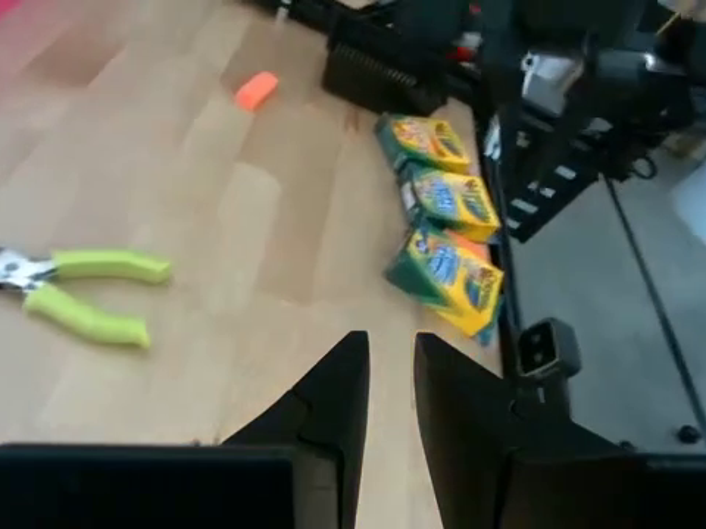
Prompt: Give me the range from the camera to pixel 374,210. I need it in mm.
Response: 480

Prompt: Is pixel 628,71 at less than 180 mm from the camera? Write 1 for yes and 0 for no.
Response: 0

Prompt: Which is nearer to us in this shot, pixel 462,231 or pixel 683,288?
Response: pixel 462,231

